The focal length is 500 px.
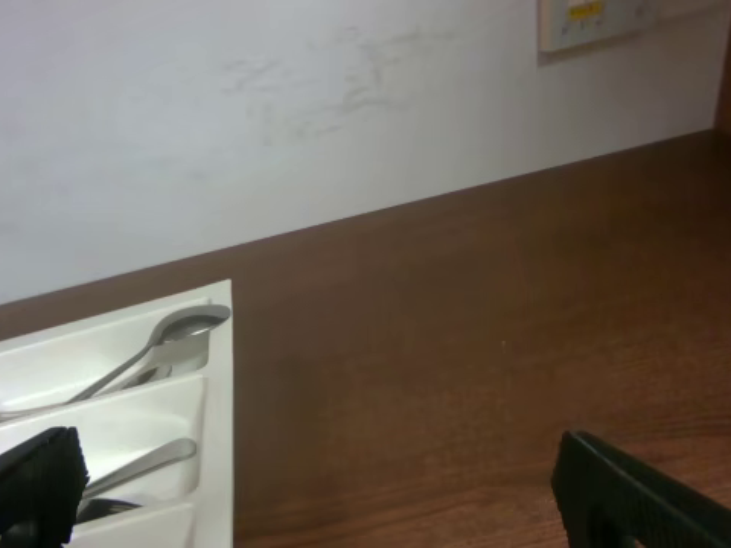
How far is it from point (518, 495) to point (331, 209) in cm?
41.0

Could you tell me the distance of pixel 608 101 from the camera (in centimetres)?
60.0

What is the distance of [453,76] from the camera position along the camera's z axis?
554 mm

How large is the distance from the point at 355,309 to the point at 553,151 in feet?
1.136

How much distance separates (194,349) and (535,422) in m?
0.243

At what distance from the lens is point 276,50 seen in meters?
0.508

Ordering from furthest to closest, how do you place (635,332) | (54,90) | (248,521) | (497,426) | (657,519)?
(54,90) > (635,332) > (497,426) > (248,521) > (657,519)

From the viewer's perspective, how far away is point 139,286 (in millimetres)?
552

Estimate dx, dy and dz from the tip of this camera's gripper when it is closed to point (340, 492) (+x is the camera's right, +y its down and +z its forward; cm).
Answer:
(-0.5, 9.1, 19.0)

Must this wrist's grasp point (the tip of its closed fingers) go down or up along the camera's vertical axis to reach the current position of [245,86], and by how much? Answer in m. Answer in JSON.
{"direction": "up", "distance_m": 0.237}

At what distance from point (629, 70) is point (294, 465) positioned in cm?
56.3

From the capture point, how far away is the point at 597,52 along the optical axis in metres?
0.569

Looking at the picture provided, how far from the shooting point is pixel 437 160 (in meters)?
0.599

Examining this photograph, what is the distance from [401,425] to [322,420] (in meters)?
0.053

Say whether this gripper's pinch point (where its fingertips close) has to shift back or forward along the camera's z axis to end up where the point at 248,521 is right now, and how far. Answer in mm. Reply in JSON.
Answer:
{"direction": "forward", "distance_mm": 182}

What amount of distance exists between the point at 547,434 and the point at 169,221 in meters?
0.476

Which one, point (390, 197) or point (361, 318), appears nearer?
point (361, 318)

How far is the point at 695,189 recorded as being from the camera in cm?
52.5

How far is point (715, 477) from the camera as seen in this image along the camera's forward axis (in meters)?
0.265

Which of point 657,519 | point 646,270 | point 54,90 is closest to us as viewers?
point 657,519

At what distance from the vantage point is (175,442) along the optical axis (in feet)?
1.087

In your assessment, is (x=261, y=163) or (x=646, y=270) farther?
(x=261, y=163)

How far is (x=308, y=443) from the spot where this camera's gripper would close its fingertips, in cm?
23.8

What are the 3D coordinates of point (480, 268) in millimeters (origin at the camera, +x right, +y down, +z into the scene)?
(103, -5, 462)

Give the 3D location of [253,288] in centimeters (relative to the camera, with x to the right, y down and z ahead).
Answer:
(-11.6, 1.5, 50.2)

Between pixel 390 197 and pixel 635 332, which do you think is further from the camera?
pixel 390 197

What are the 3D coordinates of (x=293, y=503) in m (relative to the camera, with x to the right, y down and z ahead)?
(-0.042, 0.132, 0.282)
